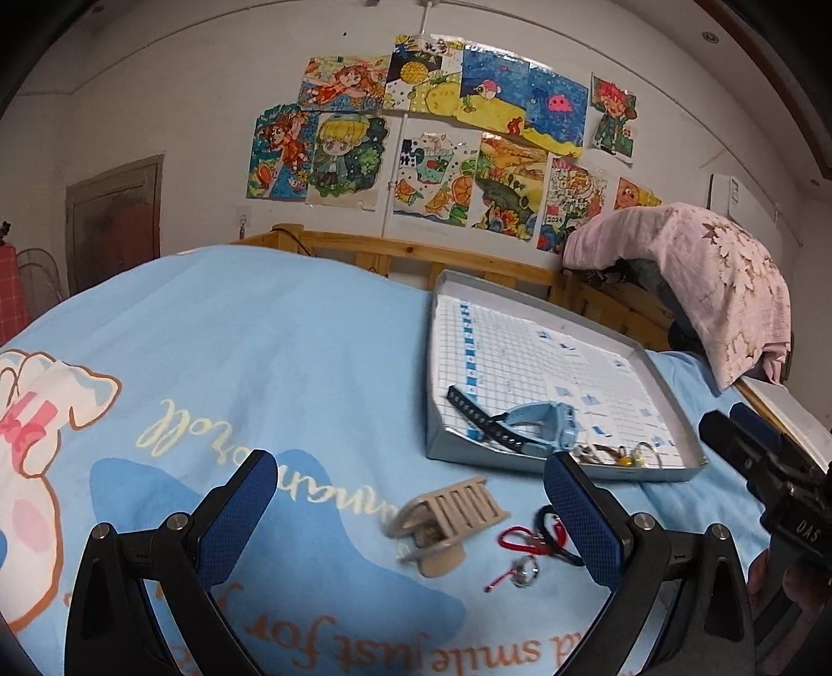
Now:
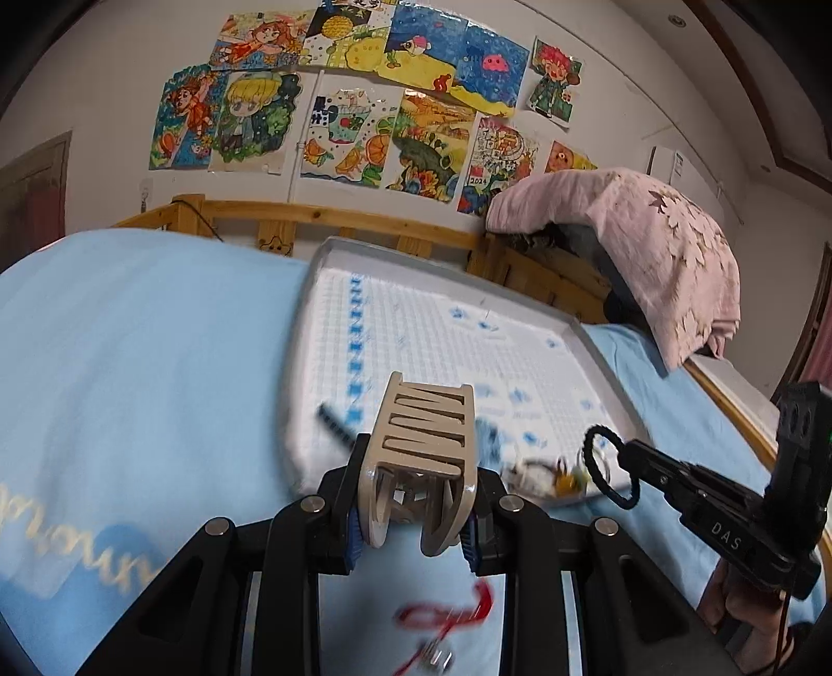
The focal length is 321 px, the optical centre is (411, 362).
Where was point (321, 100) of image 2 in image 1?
[408, 143]
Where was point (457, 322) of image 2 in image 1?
[543, 341]
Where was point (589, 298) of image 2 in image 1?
[656, 329]
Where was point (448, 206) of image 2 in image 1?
[528, 244]
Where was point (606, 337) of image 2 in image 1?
[666, 361]
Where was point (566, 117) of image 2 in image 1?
[628, 153]
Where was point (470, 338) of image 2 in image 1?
[553, 354]
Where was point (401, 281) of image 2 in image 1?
[499, 308]
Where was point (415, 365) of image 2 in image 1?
[513, 369]
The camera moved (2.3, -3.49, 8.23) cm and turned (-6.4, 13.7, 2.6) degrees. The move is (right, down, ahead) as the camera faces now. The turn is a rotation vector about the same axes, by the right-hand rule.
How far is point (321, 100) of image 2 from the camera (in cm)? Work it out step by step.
Match in image 1: (408, 143)
Lens distortion: too large to triangulate
Depth ≈ 70.8 cm
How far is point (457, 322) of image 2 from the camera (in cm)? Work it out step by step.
Match in image 1: (543, 341)
Lens distortion: too large to triangulate
Depth ≈ 32.5 cm
